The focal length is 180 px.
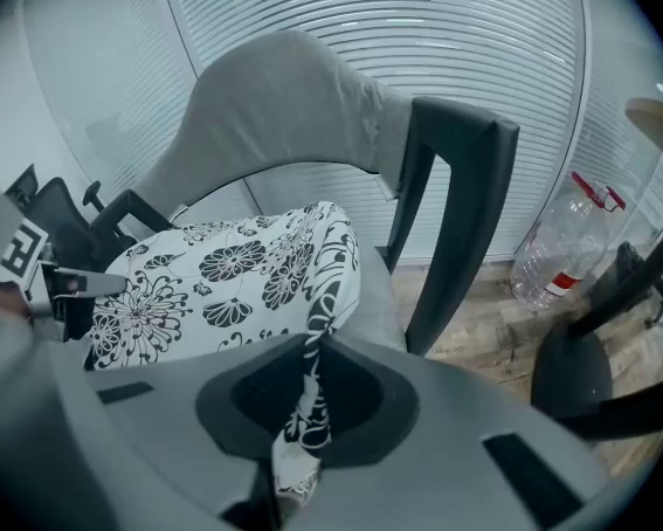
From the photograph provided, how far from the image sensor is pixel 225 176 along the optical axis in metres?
0.314

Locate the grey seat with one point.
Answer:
[377, 294]

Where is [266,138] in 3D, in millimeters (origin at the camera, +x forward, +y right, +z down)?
(277, -124, -244)

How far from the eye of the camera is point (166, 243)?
219 mm

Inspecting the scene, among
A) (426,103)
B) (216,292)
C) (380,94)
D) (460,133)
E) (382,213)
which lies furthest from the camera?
(382,213)

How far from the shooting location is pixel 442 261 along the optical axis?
10.7 cm

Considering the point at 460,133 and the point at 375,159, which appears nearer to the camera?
the point at 460,133

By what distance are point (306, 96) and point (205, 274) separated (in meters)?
0.315

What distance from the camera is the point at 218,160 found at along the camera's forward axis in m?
0.289

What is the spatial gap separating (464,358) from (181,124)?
3.171 ft

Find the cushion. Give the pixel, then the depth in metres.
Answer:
(237, 271), 0.212 metres

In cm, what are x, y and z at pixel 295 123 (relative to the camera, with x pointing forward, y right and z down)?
(24.9, -6.1, -24.8)

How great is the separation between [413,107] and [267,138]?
28.1 cm

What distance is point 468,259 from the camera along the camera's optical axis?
86mm

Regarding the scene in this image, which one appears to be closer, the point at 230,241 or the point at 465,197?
the point at 465,197

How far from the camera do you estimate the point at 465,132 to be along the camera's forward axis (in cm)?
6.2

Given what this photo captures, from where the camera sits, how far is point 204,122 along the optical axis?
232 millimetres

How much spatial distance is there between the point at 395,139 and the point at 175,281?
0.322 meters

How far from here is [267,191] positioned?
1.703 ft
